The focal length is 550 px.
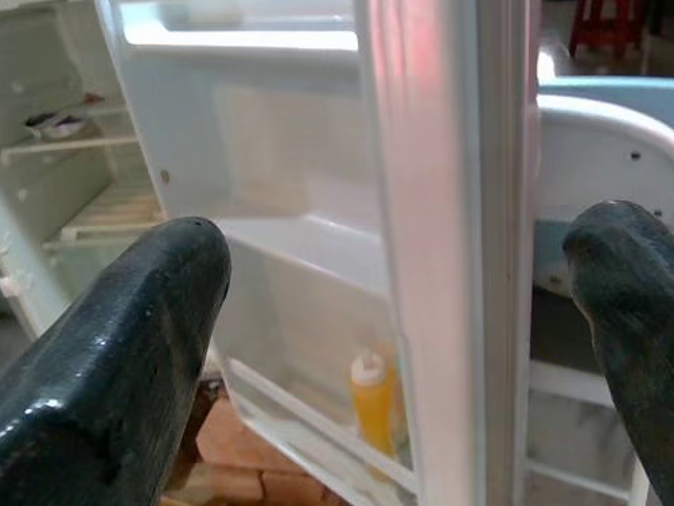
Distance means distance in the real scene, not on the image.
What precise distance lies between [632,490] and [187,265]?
2.636 feet

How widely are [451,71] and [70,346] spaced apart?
0.32 meters

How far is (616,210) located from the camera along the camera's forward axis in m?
0.09

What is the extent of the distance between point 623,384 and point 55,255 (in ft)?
3.44

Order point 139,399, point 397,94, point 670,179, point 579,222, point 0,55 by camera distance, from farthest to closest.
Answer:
point 0,55, point 670,179, point 397,94, point 579,222, point 139,399

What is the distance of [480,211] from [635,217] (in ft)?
1.06

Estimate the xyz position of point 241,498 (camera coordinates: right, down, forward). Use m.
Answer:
(-0.159, 0.412, 0.951)

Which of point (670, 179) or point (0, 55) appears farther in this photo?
point (0, 55)

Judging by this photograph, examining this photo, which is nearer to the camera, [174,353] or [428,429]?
[174,353]

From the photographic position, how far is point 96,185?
110.5cm

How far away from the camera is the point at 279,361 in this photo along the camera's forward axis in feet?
2.49

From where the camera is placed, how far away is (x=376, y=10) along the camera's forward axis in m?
0.30

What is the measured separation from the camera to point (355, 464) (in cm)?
66.0

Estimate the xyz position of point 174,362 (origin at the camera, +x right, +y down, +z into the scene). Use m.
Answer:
(-0.022, 0.015, 0.076)

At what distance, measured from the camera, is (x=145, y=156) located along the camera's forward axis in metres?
0.60

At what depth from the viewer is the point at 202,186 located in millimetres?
636

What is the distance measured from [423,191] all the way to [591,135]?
19.8cm

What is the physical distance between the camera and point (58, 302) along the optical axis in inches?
39.63

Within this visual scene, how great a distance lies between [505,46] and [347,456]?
1.688 ft

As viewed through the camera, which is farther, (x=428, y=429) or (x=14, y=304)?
(x=14, y=304)

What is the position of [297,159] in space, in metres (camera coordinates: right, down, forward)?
(-0.038, -0.092, 0.532)

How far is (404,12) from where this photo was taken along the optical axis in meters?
0.31

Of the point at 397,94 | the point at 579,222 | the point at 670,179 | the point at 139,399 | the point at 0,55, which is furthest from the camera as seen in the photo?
the point at 0,55
